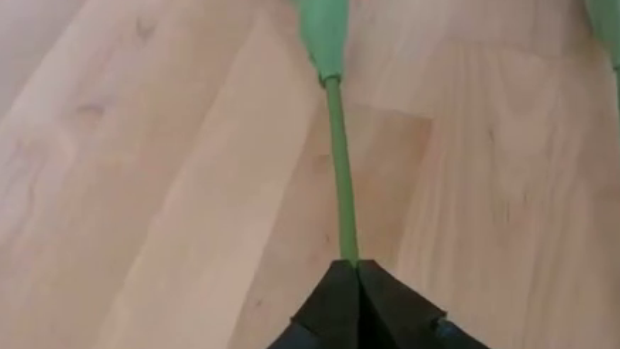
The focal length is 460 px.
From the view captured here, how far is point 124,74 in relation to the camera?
0.725 ft

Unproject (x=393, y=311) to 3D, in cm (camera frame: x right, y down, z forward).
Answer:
(1.4, 2.3, 7.6)

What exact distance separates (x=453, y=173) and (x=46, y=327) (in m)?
0.163

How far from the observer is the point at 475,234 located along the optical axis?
0.166 metres

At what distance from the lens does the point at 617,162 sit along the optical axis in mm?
175

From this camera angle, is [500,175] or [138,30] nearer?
[500,175]

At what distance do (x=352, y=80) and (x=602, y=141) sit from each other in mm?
103

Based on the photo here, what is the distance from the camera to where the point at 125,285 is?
6.62 inches

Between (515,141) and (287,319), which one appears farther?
(515,141)

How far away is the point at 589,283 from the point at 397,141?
0.281 feet

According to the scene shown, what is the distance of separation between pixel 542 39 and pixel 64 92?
22.0 cm

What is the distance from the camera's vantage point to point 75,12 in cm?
24.6

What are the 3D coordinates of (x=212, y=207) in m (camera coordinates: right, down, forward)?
(-0.039, 0.013, 0.181)

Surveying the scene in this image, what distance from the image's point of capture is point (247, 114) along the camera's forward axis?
0.665ft

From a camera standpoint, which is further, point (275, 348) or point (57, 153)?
point (57, 153)

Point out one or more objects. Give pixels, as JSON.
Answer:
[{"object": "stem", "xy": [341, 176]}]

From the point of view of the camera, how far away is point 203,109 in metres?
0.206

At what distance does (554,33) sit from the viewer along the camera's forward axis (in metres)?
0.210
